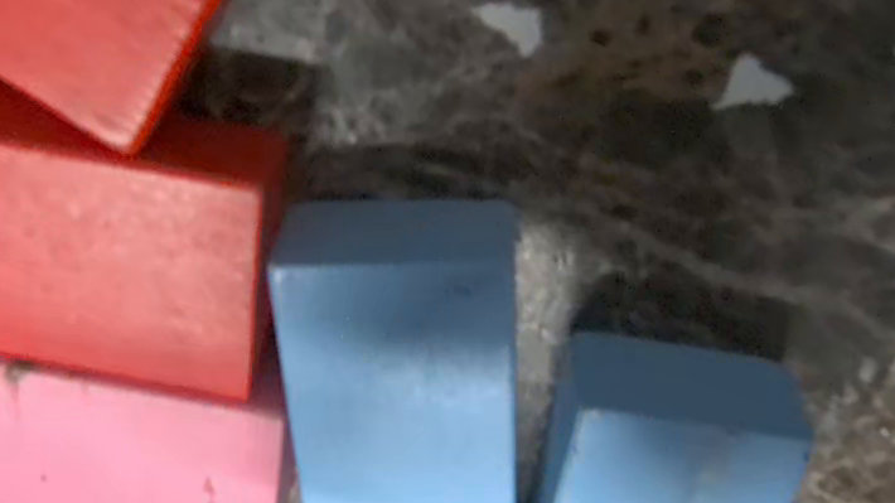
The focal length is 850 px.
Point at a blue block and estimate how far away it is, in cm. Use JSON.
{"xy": [391, 279], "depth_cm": 9.6}
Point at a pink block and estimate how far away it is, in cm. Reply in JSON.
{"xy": [4, 441], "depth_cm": 11.3}
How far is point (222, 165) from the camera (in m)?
0.10
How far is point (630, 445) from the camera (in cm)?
10.3
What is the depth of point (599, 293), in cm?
11.2
